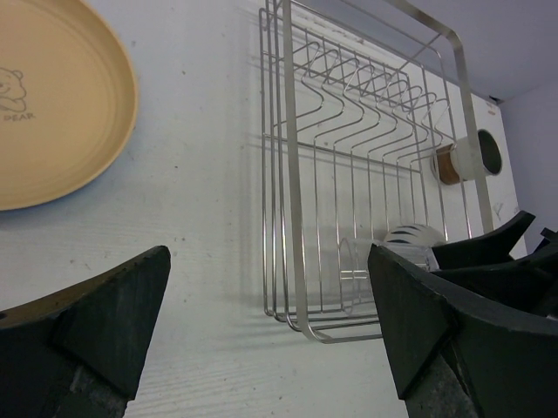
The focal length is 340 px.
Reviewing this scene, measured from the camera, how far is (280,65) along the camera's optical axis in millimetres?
445

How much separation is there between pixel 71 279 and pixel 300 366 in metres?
0.24

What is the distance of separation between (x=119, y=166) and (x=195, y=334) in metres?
0.17

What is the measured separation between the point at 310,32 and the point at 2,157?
403 millimetres

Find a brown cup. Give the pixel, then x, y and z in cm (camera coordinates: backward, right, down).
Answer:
(446,163), at (-55.8, 26.8, -8.0)

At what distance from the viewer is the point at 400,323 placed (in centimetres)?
10.8

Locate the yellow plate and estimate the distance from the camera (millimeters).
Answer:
[52, 97], 274 millimeters

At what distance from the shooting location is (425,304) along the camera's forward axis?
92mm

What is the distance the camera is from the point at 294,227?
282 millimetres

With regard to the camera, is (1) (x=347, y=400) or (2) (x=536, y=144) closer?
(1) (x=347, y=400)

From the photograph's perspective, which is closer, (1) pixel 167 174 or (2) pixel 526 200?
(1) pixel 167 174

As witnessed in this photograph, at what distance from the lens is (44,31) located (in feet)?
0.91

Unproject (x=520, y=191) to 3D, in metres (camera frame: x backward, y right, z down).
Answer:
(-0.778, 0.545, -0.047)

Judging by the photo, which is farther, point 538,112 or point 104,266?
point 538,112

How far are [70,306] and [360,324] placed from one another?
37.7cm

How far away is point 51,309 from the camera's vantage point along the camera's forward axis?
0.08m

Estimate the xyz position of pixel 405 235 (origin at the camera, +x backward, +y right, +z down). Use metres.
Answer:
(-0.422, 0.151, 0.030)

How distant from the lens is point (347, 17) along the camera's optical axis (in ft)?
1.73

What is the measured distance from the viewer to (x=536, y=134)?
764 millimetres
